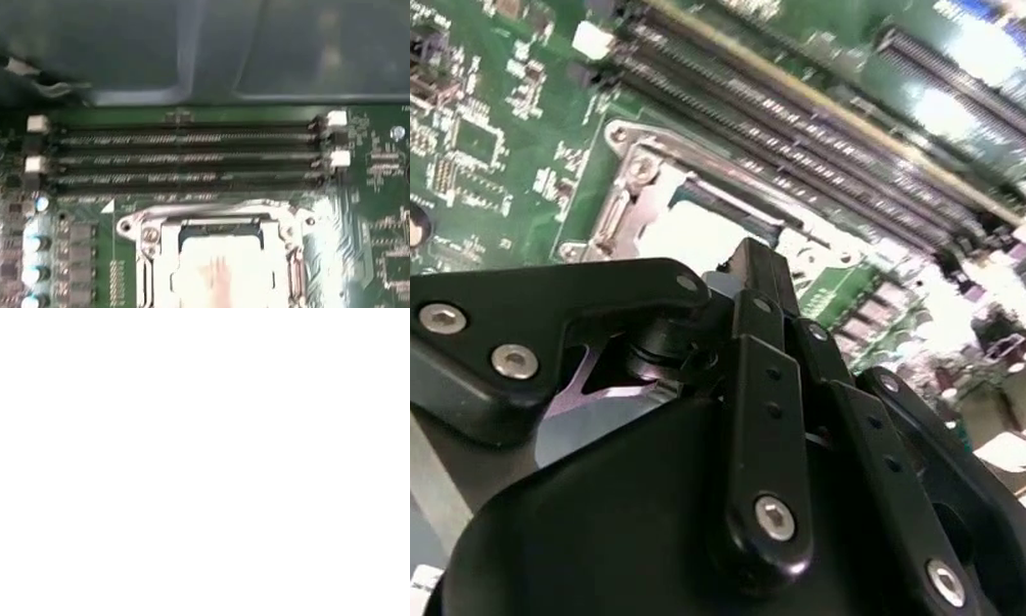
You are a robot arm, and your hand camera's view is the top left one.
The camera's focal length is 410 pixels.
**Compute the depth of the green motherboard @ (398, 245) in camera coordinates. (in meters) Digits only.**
0.212

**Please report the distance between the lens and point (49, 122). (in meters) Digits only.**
0.201

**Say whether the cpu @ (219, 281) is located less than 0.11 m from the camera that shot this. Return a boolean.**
false

